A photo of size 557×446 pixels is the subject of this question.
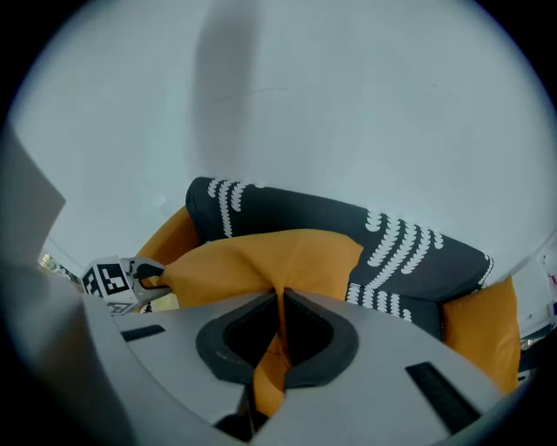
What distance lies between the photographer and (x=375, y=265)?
381 mm

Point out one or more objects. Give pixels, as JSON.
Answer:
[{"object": "cushion", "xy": [260, 257]}]

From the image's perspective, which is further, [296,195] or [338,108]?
[296,195]

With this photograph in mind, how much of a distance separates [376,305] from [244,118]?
0.802 meters

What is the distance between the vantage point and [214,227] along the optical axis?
0.592 metres

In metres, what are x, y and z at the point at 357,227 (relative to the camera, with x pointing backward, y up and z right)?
(-0.357, -0.009, 0.226)

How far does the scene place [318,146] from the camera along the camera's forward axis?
307 mm

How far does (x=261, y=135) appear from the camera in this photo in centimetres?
33.7

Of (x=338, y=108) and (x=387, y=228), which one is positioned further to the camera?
(x=387, y=228)

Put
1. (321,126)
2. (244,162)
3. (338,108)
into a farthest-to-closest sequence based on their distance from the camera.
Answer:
(244,162) > (321,126) > (338,108)

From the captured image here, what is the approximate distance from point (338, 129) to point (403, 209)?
0.302 meters

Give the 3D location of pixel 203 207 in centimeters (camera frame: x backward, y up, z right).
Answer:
(-55.0, 7.8, -35.5)

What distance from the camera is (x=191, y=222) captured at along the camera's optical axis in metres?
0.594

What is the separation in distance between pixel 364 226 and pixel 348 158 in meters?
0.197

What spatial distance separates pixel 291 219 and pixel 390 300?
0.539 metres

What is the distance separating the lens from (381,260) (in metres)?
0.364

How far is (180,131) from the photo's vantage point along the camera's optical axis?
396 millimetres

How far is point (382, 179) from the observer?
29.3 cm
